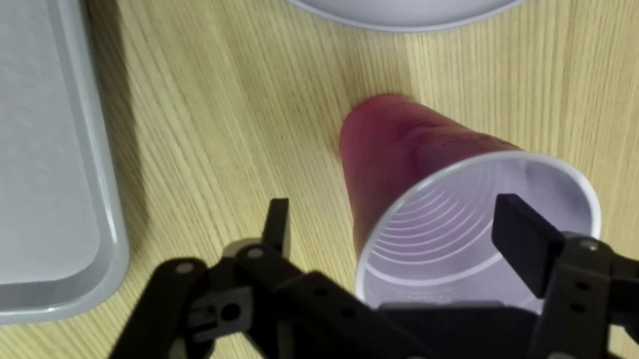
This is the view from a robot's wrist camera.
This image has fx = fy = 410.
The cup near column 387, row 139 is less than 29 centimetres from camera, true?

Yes

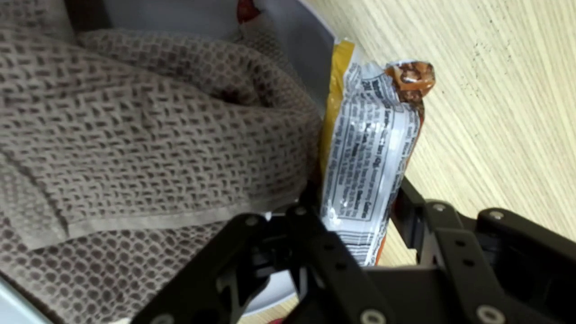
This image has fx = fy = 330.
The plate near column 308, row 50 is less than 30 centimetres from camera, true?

Yes

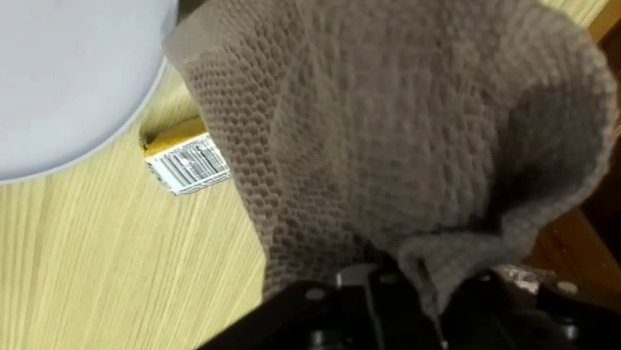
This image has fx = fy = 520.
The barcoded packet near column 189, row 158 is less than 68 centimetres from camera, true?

Yes

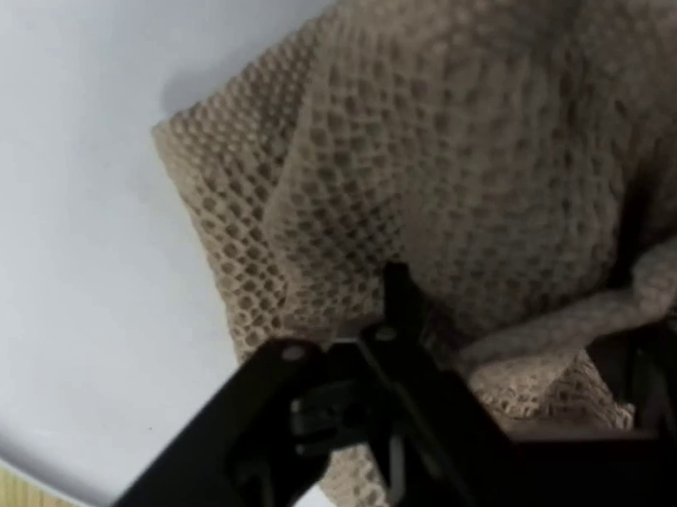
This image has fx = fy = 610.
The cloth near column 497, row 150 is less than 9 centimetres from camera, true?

No

